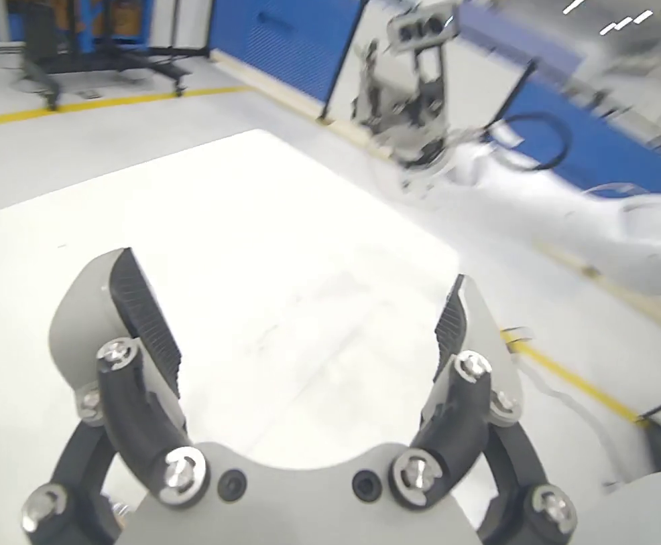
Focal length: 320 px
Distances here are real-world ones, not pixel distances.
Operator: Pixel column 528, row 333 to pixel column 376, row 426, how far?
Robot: 1.996 metres
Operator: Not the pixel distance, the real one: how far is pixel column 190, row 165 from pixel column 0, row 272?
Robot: 0.348 metres
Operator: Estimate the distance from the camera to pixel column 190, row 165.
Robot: 0.564 metres
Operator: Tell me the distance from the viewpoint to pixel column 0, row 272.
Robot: 0.290 metres
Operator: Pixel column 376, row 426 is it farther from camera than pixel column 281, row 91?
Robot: no
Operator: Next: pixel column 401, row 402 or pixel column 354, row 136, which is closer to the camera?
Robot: pixel column 401, row 402
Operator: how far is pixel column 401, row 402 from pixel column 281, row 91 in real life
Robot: 3.398 metres
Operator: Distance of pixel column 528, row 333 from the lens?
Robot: 1.999 metres
